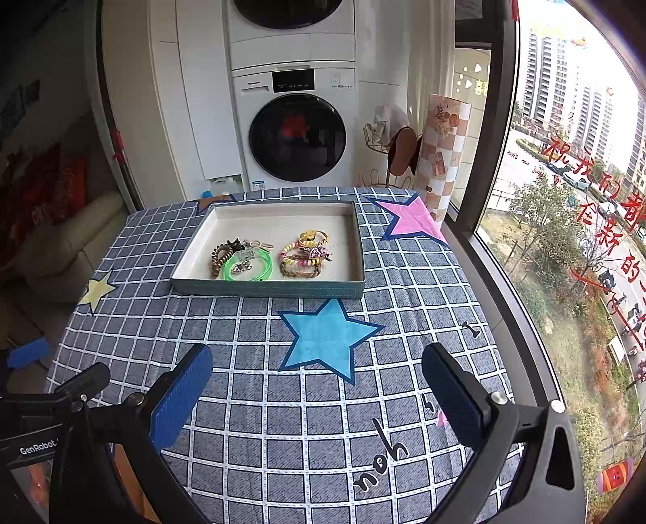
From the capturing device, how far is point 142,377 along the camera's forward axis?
25.2 centimetres

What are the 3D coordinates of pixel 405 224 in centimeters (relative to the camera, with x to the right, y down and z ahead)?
(17.5, -9.9, 46.0)

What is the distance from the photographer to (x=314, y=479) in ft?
0.60

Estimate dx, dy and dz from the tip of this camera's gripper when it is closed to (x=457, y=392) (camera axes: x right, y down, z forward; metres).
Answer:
(0.049, 0.006, -0.058)

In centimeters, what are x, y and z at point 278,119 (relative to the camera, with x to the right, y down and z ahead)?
(-18.6, -75.9, 102.8)

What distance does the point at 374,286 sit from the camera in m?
0.35

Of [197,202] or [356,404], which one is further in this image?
[197,202]

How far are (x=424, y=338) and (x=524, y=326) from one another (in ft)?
2.41

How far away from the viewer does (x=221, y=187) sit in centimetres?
130.7

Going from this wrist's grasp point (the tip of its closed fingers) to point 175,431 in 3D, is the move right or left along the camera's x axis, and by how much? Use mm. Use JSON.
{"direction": "left", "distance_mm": 52}

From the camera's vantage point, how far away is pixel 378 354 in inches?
11.10

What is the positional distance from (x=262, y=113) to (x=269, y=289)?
106.8 cm

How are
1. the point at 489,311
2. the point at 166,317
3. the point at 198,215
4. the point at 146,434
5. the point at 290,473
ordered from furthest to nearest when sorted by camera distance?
the point at 489,311 → the point at 198,215 → the point at 166,317 → the point at 290,473 → the point at 146,434

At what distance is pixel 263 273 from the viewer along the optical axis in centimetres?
36.0

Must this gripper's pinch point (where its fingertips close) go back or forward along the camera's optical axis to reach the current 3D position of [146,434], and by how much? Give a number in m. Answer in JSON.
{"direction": "back", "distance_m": 0.081}

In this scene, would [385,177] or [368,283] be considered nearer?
[368,283]

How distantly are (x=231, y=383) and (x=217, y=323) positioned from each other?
9.2 cm

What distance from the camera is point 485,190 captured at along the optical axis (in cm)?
85.3

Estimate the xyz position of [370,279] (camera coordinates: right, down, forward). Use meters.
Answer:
(0.080, 0.006, 0.363)

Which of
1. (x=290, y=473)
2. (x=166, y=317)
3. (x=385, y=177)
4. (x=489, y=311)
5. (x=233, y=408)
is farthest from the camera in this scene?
(x=385, y=177)

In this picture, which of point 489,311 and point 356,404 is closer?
point 356,404

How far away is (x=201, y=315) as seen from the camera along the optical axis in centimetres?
32.5

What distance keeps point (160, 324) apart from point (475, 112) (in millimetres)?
1524

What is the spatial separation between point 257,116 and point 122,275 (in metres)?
1.00

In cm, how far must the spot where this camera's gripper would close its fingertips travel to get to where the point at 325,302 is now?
20.9

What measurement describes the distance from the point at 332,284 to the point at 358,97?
115.1 cm

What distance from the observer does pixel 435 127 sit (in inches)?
27.15
